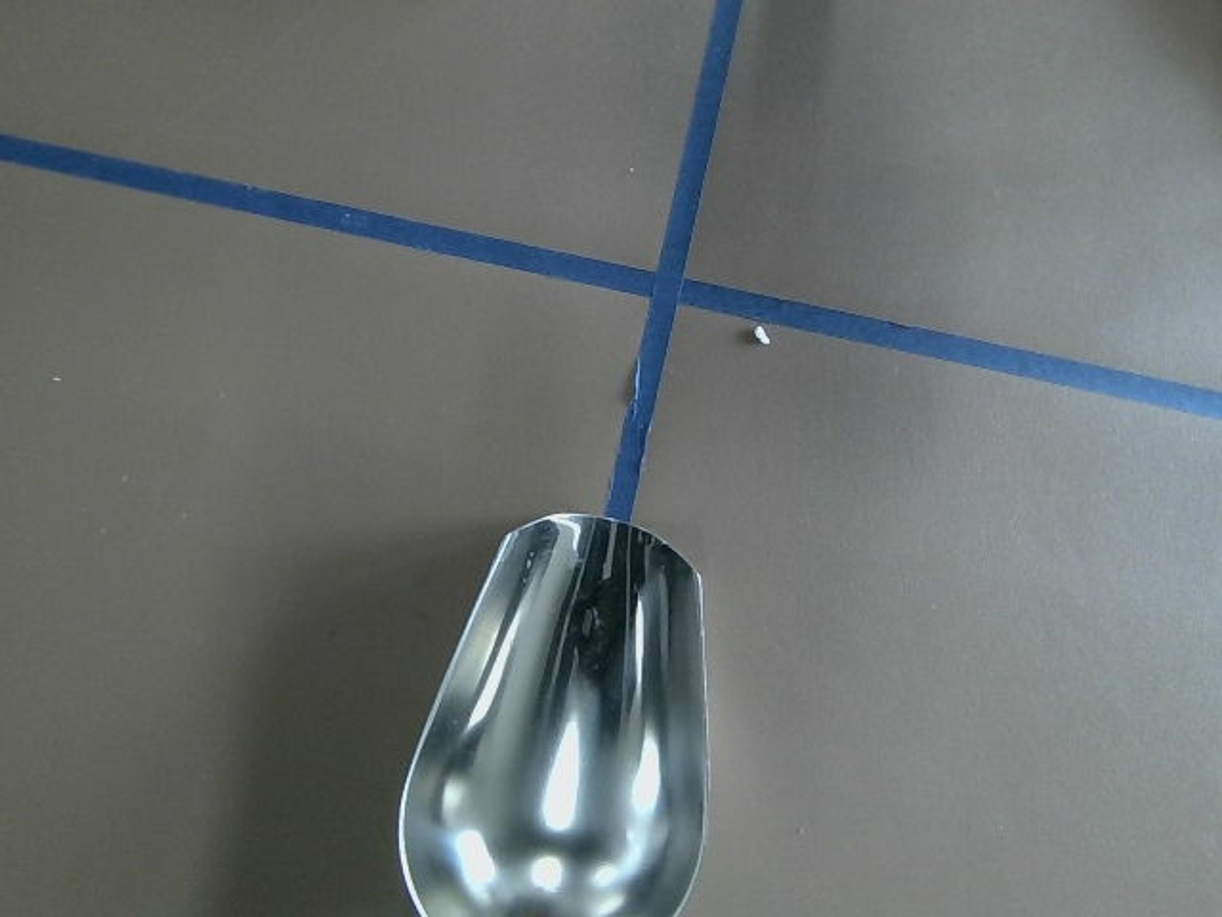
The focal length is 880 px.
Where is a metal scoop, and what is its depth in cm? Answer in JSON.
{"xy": [558, 788], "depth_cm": 29.8}
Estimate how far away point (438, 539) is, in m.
0.326
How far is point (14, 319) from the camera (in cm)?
32.9
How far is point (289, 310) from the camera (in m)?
0.330
